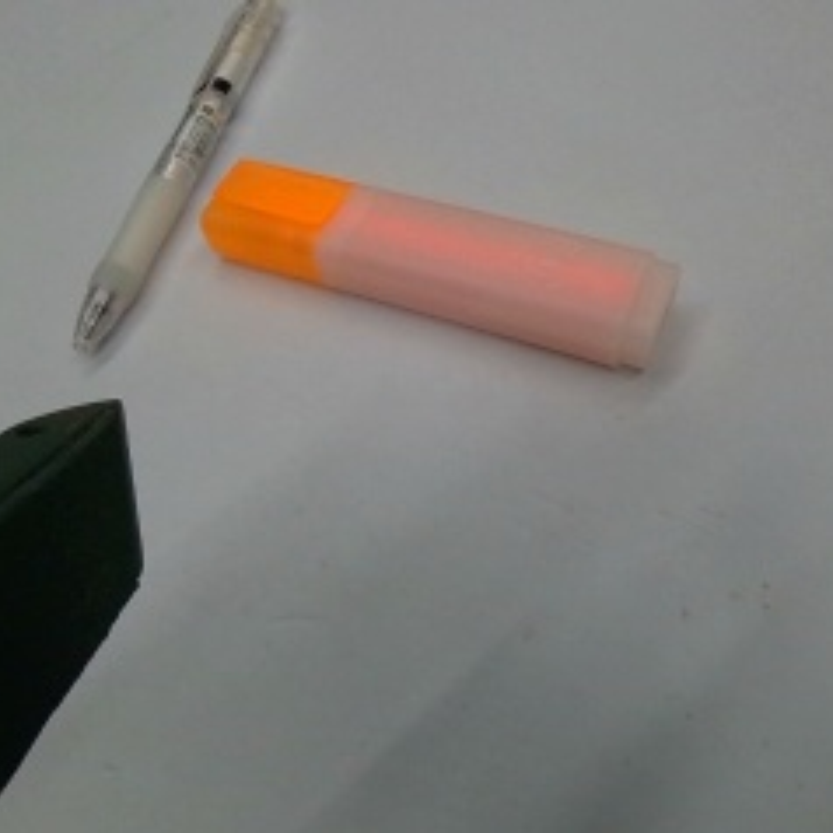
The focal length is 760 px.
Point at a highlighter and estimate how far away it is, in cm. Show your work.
Location: (558, 288)
Edge pixels: (421, 314), (451, 209)
Apparent span = √((451 - 421)² + (314 - 209)²) = 109 px
Real span ≈ 2.5 cm
Distance from the camera = focal length · real span / apparent span = 760 · 2.5 / 109 = 17.4 cm
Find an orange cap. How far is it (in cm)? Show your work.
Location: (274, 204)
Edge pixels: (256, 263), (287, 170)
Apparent span = √((287 - 256)² + (263 - 170)²) = 98 px
Real span ≈ 2.4 cm
Distance from the camera = focal length · real span / apparent span = 760 · 2.4 / 98 = 18.6 cm
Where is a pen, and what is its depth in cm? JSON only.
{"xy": [120, 274], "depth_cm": 19.6}
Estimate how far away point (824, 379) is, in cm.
16.0
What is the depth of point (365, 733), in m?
0.136
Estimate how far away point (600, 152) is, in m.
0.205
